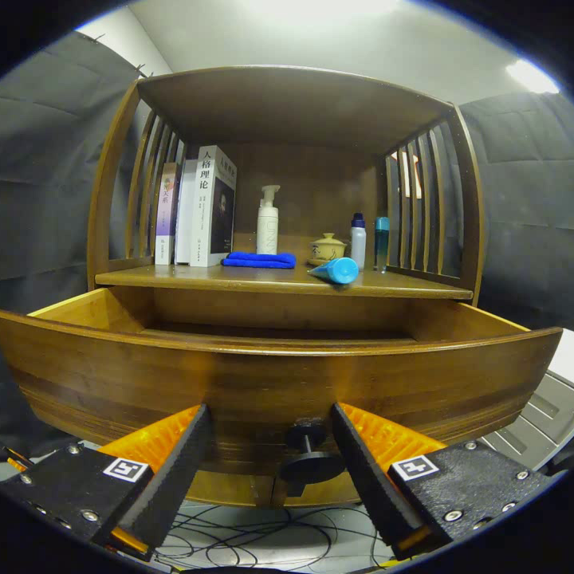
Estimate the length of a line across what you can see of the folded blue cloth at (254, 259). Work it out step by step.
Real size ≈ 13.6 cm
Opposite edges: (224, 259), (296, 261)
Apparent size = √((296 - 224)² + (261 - 259)²) = 72 px
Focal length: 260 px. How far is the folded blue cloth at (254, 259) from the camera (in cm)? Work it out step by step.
Depth = focal length · real size / apparent size = 260 · 13.6 / 72 = 49.1 cm
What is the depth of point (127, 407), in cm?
13.9
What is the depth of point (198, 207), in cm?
43.7
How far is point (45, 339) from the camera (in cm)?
13.0
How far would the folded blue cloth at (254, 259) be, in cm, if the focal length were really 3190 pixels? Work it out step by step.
Depth = focal length · real size / apparent size = 3190 · 13.6 / 72 = 602.6 cm
